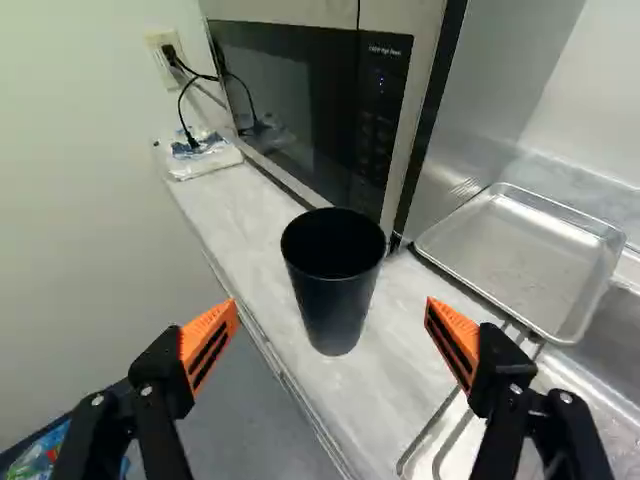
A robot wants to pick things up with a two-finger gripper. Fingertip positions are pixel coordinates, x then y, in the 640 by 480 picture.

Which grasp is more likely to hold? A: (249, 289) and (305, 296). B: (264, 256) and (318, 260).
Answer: B

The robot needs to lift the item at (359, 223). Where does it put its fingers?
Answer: [[285, 292], [389, 275]]

